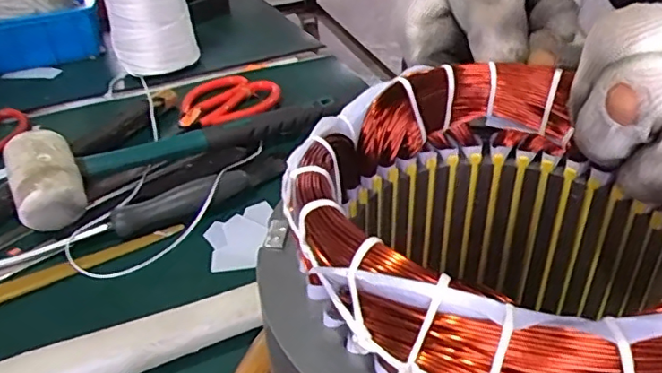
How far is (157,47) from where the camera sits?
1.966 ft

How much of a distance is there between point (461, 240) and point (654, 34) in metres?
0.11

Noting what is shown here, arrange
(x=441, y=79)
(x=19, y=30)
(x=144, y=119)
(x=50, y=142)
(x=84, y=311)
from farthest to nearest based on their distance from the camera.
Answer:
1. (x=19, y=30)
2. (x=144, y=119)
3. (x=50, y=142)
4. (x=84, y=311)
5. (x=441, y=79)

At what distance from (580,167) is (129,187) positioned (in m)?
0.35

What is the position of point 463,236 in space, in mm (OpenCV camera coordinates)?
(57, 22, 245)

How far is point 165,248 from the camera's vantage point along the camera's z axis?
0.40 metres

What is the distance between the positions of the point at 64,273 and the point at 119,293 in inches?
1.73

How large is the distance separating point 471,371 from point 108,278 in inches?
12.29

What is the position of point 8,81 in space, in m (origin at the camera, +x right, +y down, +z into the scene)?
(-0.354, -0.116, 0.616)

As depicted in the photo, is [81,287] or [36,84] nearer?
[81,287]

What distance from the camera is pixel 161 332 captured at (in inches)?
12.21

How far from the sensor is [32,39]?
0.62 metres

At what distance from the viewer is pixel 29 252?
0.39 metres

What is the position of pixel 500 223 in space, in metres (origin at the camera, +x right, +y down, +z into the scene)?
(0.072, 0.016, 0.239)

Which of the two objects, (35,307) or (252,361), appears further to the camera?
(35,307)

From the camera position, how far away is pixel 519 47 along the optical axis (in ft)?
0.72

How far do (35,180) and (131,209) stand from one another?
6.7cm

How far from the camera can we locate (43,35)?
0.62m

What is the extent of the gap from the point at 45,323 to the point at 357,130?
0.877 feet

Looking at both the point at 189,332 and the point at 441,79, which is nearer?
the point at 441,79

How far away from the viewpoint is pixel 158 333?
31.0 cm

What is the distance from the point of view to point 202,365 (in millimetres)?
321

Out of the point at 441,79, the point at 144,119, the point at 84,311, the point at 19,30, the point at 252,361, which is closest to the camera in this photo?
the point at 441,79
